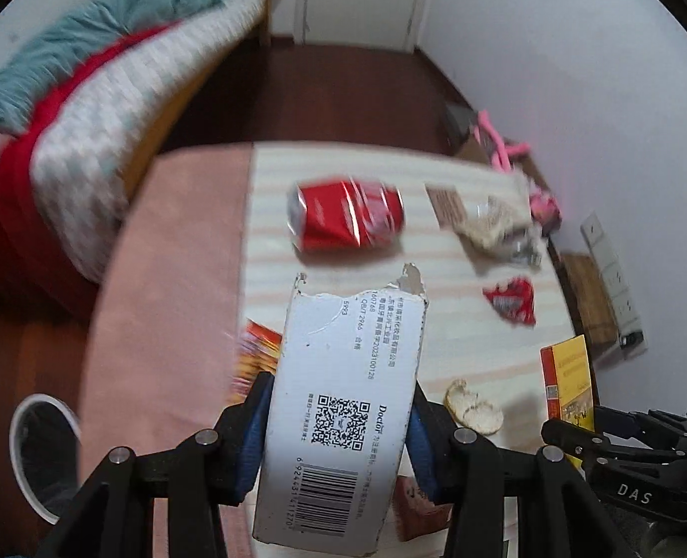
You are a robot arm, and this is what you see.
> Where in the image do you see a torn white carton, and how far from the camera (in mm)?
<352, 359>, 93 mm
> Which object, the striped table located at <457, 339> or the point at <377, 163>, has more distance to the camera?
point at <377, 163>
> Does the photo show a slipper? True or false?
False
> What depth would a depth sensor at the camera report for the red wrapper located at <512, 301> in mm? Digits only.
282
